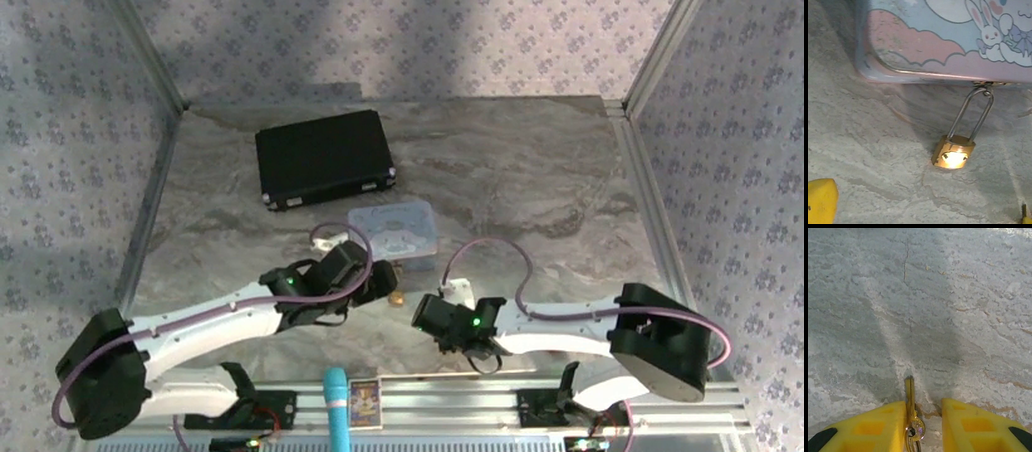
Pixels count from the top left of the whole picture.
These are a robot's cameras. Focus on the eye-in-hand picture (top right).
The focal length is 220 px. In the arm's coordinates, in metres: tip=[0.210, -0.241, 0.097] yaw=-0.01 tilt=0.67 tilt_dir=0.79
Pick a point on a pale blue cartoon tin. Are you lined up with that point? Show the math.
Pale blue cartoon tin: pixel (978, 23)
Where the gripper would land if it went straight down: (885, 155)
Offset right in the picture: about 0.027 m
Offset up in the picture: about 0.078 m
Picture right, in the arm's axes = (cos(yaw), sin(yaw)) = (cos(-0.01), sin(-0.01)) = (1.000, -0.010)
Picture up, in the arm's axes = (-sin(yaw), cos(yaw)) = (0.010, 1.000)
Move = offset right * picture right + offset up * picture up = 0.027 * (1.000, -0.010) + 0.078 * (0.010, 1.000) = (0.028, 0.078) m
Target = tip + move = (0.210, -0.241) + (0.028, 0.078) = (0.238, -0.163) m
Distance to move = sqrt(0.028^2 + 0.078^2) = 0.083 m
Lined up (within 0.02 m)? 0.083 >= 0.02, so no
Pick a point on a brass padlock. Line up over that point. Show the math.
Brass padlock: pixel (953, 153)
Where the gripper would land if it went straight down: (885, 155)
Offset right in the picture: about 0.048 m
Offset up in the picture: about 0.000 m
Picture right, in the arm's axes = (cos(yaw), sin(yaw)) = (cos(-0.01), sin(-0.01)) = (1.000, -0.010)
Picture up, in the arm's axes = (-sin(yaw), cos(yaw)) = (0.010, 1.000)
Move = offset right * picture right + offset up * picture up = 0.048 * (1.000, -0.010) + 0.000 * (0.010, 1.000) = (0.048, 0.000) m
Target = tip + move = (0.210, -0.241) + (0.048, 0.000) = (0.258, -0.241) m
Distance to move = sqrt(0.048^2 + 0.000^2) = 0.048 m
Lined up already (within 0.02 m)? 0.048 >= 0.02, so no
